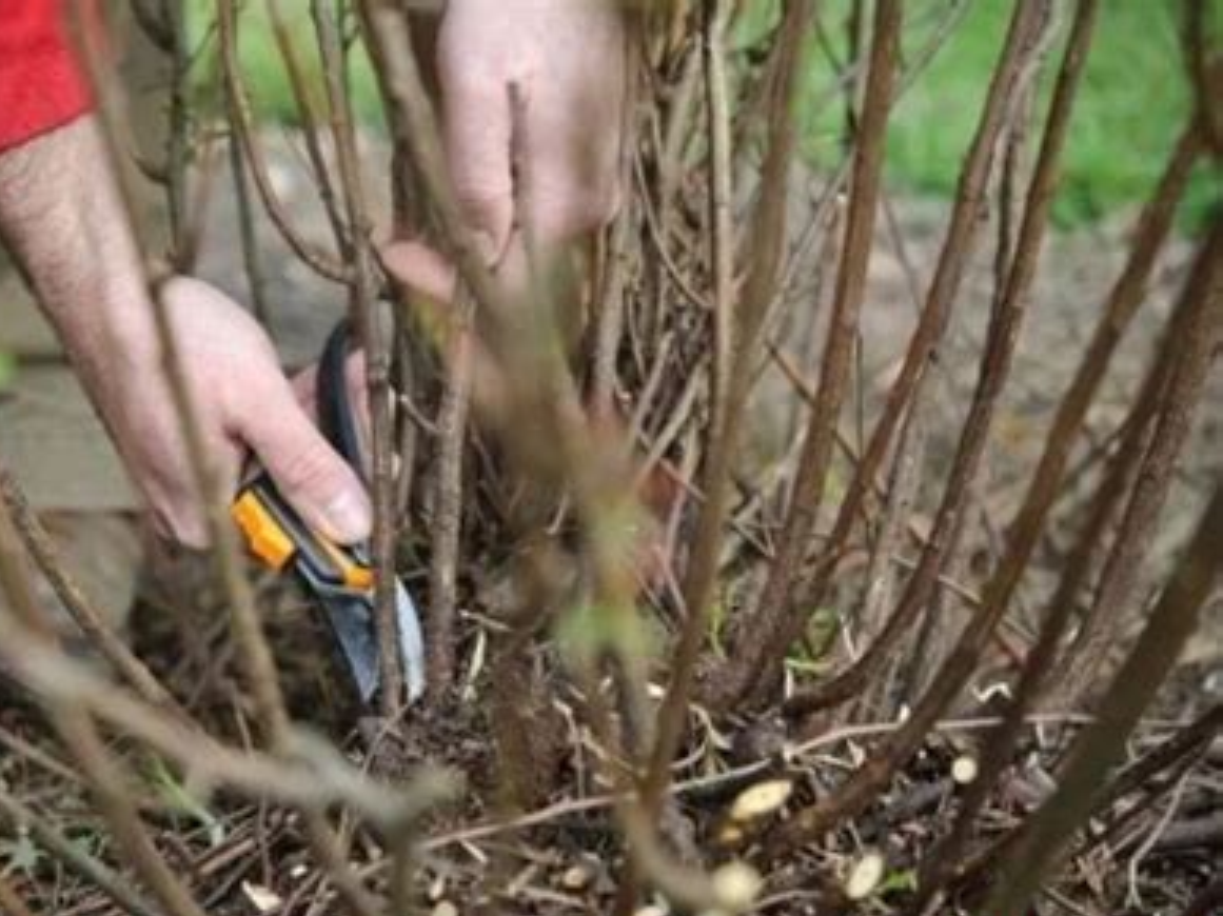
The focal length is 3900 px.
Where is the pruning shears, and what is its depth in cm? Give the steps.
Position in the image: (330, 557)
Endpoints: (330, 336), (371, 696)
Size in the image = √((371 − 330)² + (696 − 336)²) = 362 px
Actual size ≈ 16.0 cm
Distance from the camera = focal length × actual size / size in the image = 3900 × 16.0 / 362 = 172.4 cm
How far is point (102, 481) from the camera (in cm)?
218.2
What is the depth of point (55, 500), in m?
2.173
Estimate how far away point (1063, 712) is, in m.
1.679
